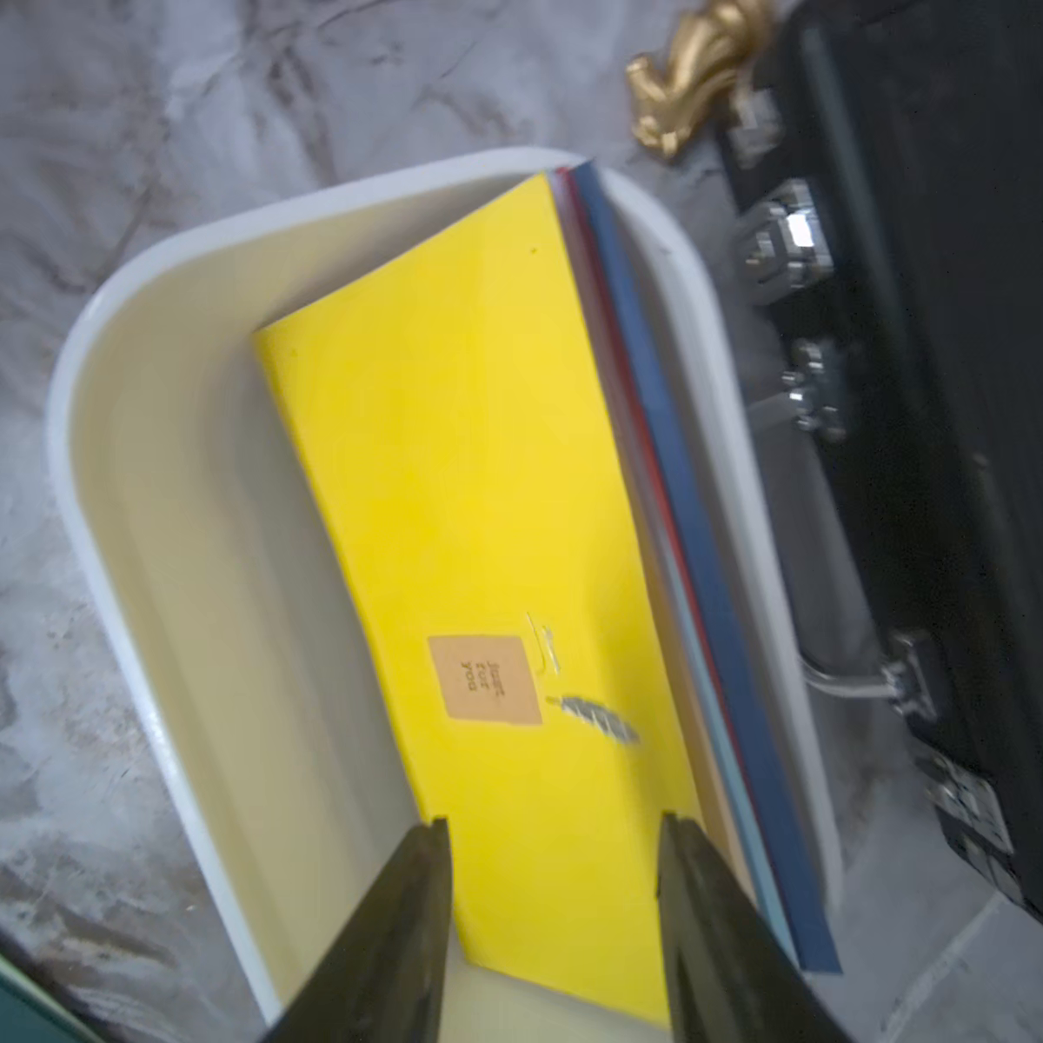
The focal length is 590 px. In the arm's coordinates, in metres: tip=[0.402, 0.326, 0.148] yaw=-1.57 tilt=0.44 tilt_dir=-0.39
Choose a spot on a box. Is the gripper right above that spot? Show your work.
Box: at (96, 433)
Spot straight below the gripper: (513, 692)
Offset right in the image ≈ -0.098 m
Offset up in the image ≈ 0.066 m
Image right, in the arm's axes = (cos(yaw), sin(yaw)) = (cos(-1.57), sin(-1.57)) = (0.001, -1.000)
Image up, in the arm's axes = (-sin(yaw), cos(yaw)) = (1.000, 0.001)
Move = offset right * image right + offset up * image up = -0.098 * (0.001, -1.000) + 0.066 * (1.000, 0.001) = (0.066, 0.098) m
New position = tip + move = (0.402, 0.326) + (0.066, 0.098) = (0.468, 0.424) m
Distance to move = sqrt(0.066^2 + 0.098^2) = 0.118 m
Lined up (within 0.02 m)? 0.118 >= 0.02, so no
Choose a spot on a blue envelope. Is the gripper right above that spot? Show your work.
Blue envelope: at (714, 576)
Spot straight below the gripper: (513, 692)
Offset right in the image ≈ 0.050 m
Offset up in the image ≈ 0.034 m
Image right, in the arm's axes = (cos(yaw), sin(yaw)) = (cos(-1.57), sin(-1.57)) = (0.001, -1.000)
Image up, in the arm's axes = (-sin(yaw), cos(yaw)) = (1.000, 0.001)
Move = offset right * image right + offset up * image up = 0.050 * (0.001, -1.000) + 0.034 * (1.000, 0.001) = (0.034, -0.050) m
New position = tip + move = (0.402, 0.326) + (0.034, -0.050) = (0.436, 0.276) m
Distance to move = sqrt(0.034^2 + (-0.050)^2) = 0.060 m
Lined up (within 0.02 m)? 0.060 >= 0.02, so no
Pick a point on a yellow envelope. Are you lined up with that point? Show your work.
Yellow envelope: at (456, 505)
Spot straight below the gripper: (513, 692)
Offset right in the image ≈ -0.016 m
Offset up in the image ≈ 0.050 m
Image right, in the arm's axes = (cos(yaw), sin(yaw)) = (cos(-1.57), sin(-1.57)) = (0.001, -1.000)
Image up, in the arm's axes = (-sin(yaw), cos(yaw)) = (1.000, 0.001)
Move = offset right * image right + offset up * image up = -0.016 * (0.001, -1.000) + 0.050 * (1.000, 0.001) = (0.050, 0.016) m
New position = tip + move = (0.402, 0.326) + (0.050, 0.016) = (0.452, 0.342) m
Distance to move = sqrt(0.050^2 + 0.016^2) = 0.052 m
Lined up (within 0.02 m)? 0.052 >= 0.02, so no
